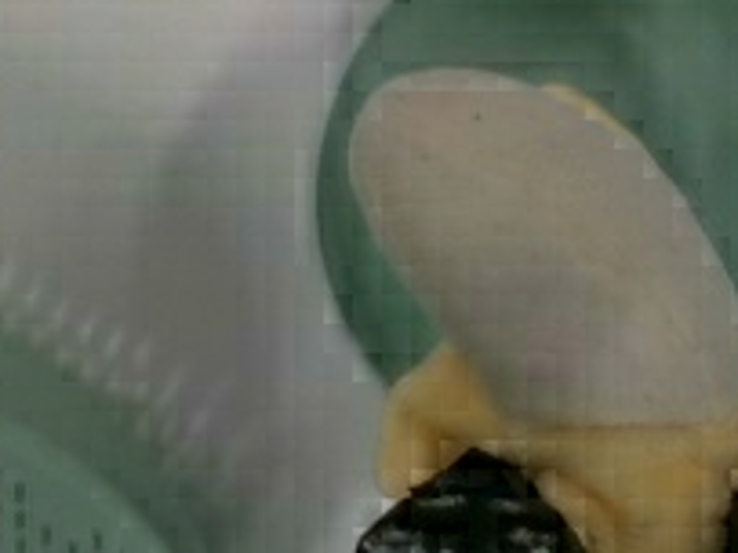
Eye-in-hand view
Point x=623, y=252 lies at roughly 16 centimetres from the camera.
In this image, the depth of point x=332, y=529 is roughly 29 centimetres.
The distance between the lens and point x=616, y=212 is 16 centimetres.
